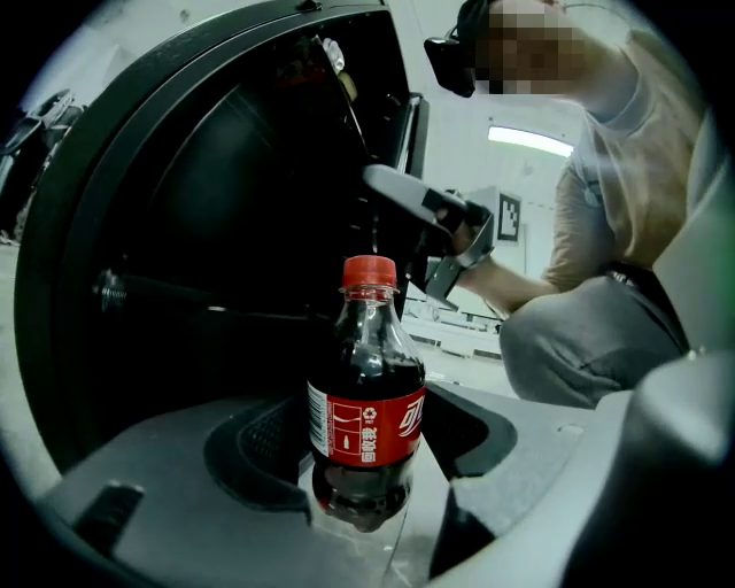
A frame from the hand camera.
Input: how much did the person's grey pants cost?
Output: i can't tell what the pants cost from a photo.
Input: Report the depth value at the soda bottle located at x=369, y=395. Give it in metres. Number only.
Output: 0.062
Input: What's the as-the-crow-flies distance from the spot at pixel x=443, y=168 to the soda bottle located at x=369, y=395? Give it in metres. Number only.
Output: 4.082
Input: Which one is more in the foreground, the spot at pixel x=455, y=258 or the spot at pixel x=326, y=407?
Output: spot at pixel x=326, y=407
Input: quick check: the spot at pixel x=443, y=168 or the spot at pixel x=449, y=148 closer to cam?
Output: spot at pixel x=449, y=148
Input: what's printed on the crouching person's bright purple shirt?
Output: the shirt isn't purple, it's tan
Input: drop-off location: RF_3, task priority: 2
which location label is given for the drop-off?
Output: RF_3
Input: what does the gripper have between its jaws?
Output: it has a bottle of dark soda with a red label and red cap between its jaws.
